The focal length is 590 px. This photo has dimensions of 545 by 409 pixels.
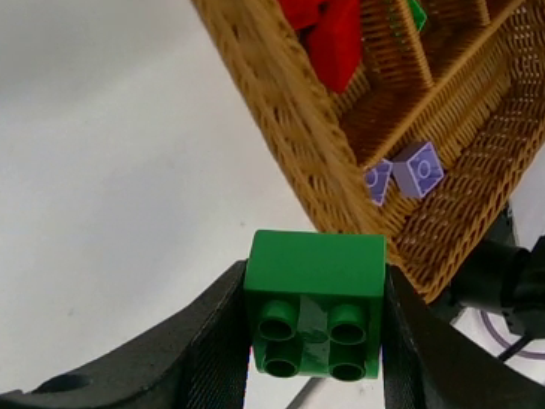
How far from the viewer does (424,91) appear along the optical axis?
14.77 inches

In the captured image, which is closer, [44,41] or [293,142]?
[44,41]

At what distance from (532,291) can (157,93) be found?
0.302 m

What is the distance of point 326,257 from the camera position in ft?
0.434

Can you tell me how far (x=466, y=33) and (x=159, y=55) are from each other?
0.745 feet

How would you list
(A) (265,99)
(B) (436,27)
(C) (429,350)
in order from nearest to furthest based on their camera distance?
(C) (429,350) → (A) (265,99) → (B) (436,27)

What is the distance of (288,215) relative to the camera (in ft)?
1.278

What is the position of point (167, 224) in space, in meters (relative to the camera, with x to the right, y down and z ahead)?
(-0.057, 0.011, 0.332)

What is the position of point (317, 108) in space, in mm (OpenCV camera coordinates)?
(24, -51, 307)

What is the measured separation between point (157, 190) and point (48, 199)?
0.057 meters

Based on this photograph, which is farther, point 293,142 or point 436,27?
point 436,27

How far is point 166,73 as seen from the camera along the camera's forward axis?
319mm

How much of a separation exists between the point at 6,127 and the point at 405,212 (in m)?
0.288

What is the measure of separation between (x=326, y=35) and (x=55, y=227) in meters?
0.181

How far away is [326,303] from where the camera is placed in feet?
0.422

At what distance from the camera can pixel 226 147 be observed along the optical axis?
351 millimetres

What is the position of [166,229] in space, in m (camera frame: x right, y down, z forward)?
(-0.058, 0.014, 0.332)

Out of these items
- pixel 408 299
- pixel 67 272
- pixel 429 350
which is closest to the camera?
pixel 429 350

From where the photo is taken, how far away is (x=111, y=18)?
0.973 feet

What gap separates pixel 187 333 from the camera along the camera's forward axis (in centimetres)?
9.8

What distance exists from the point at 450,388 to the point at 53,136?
0.256 m

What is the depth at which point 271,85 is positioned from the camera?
1.071 feet

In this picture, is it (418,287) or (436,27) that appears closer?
(418,287)
